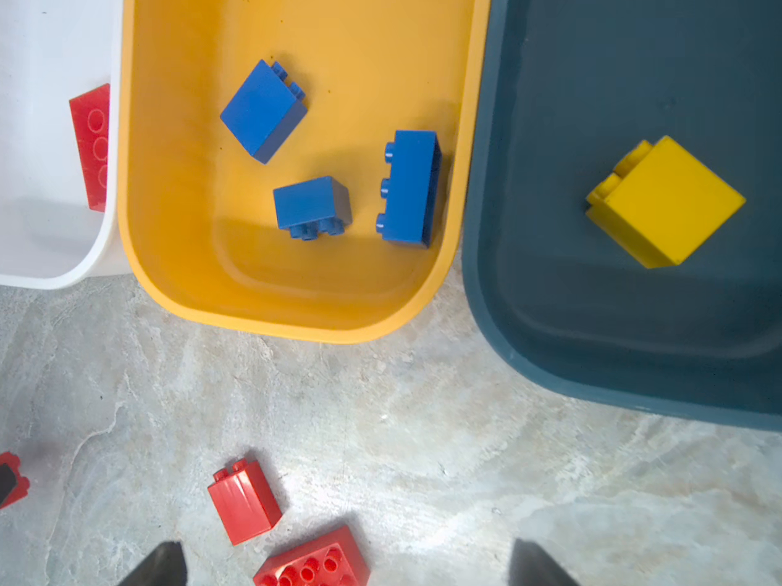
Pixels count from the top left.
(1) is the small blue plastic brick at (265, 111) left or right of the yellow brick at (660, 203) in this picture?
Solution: left
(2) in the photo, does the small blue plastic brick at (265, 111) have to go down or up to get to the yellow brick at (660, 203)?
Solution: down
